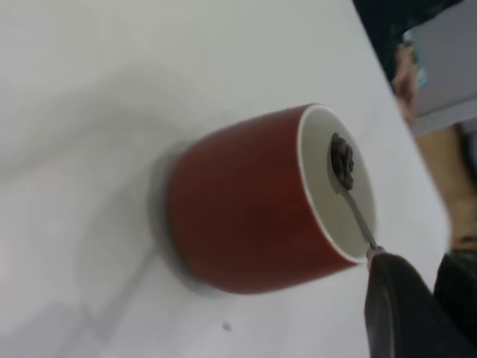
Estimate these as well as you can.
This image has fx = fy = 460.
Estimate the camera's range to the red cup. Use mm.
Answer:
208 millimetres
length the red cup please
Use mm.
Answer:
122 millimetres
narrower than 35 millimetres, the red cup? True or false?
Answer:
False
